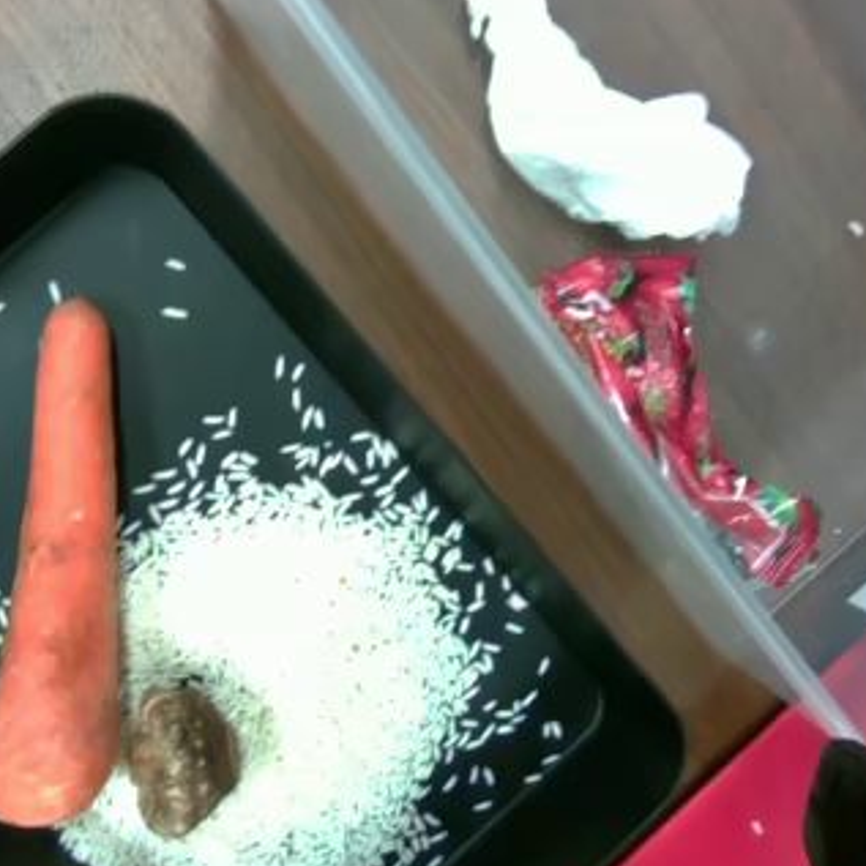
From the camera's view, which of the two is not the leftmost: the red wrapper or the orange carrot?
the red wrapper
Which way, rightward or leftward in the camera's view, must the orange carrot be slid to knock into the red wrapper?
rightward
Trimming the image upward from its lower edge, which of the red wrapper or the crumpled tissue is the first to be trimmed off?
the red wrapper
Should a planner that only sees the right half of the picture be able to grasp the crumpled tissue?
yes
